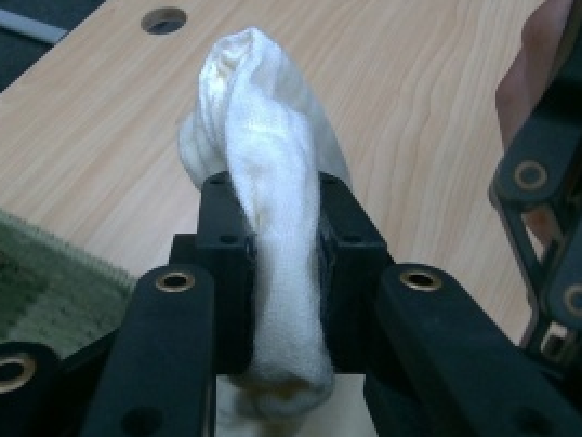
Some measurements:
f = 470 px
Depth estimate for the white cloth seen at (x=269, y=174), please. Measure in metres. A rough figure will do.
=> The depth is 0.10 m.
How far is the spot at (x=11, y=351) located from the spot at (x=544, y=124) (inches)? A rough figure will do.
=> About 4 in apart.
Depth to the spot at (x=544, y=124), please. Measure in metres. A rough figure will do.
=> Looks like 0.09 m.
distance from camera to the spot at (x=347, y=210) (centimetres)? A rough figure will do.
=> Looks like 10 cm.
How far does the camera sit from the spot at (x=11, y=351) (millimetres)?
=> 59 mm or so.
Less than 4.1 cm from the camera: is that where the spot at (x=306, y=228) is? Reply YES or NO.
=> NO
